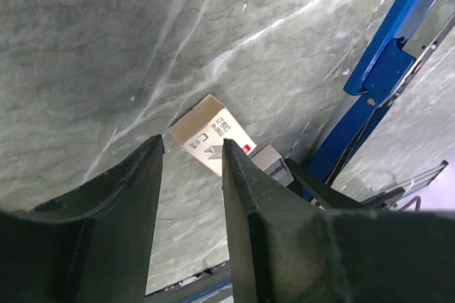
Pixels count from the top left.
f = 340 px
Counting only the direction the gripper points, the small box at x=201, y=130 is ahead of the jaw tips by 0.020 m.
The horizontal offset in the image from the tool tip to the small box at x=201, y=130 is 0.004 m to the right.
